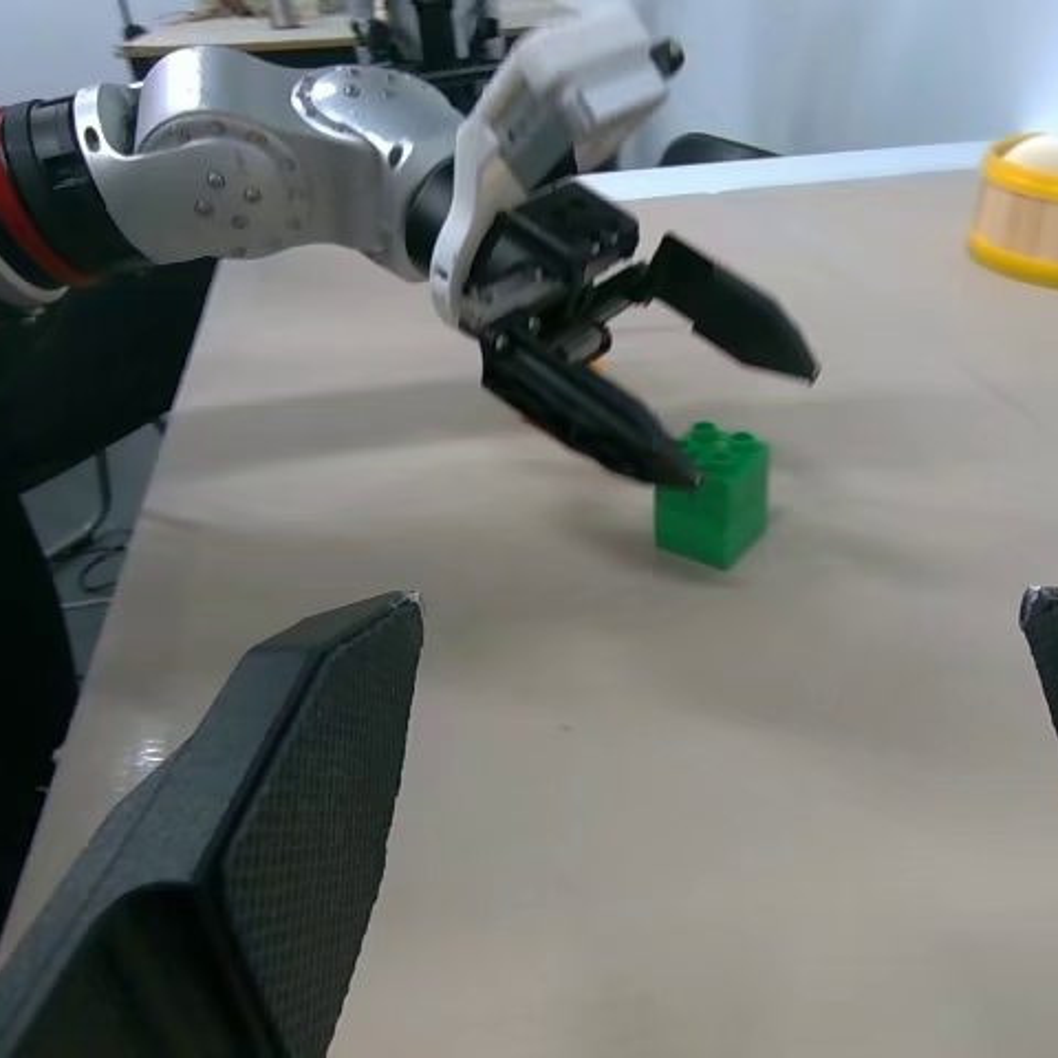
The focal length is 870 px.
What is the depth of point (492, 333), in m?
0.270
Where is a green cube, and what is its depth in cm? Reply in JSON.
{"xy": [717, 497], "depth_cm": 28.7}
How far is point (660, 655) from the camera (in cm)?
26.6
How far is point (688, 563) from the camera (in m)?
0.305
